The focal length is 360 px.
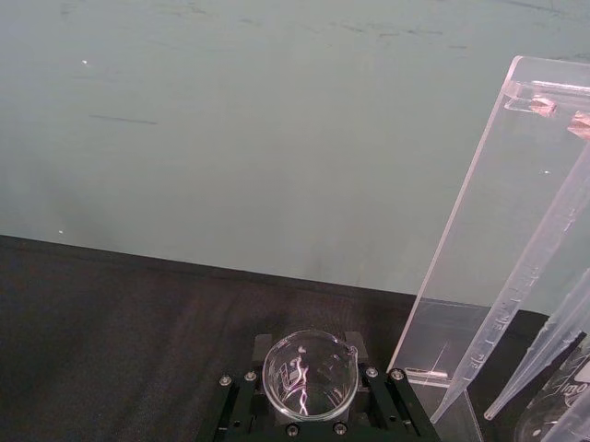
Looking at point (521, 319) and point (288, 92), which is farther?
point (288, 92)

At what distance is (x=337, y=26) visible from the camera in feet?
1.663

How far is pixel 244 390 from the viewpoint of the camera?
0.419ft

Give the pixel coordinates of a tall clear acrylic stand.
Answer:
[466, 267]

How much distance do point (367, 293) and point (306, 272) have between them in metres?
0.508

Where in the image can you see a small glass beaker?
[306,369]

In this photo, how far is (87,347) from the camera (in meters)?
0.226

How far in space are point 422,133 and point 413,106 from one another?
1.94 inches

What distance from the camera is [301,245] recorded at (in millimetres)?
750

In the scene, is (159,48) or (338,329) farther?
(159,48)

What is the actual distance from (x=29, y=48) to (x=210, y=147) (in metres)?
0.315

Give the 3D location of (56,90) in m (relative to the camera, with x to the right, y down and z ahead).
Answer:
(-0.398, -0.221, 0.605)

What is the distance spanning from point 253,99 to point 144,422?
19.36 inches

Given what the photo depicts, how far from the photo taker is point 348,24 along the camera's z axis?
50.4 cm

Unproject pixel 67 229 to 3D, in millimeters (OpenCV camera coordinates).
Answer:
(-494, 17, 789)

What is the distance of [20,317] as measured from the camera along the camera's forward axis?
0.777 feet

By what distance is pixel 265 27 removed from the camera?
0.518 m

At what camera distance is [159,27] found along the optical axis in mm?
534

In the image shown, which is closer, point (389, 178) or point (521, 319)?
point (521, 319)
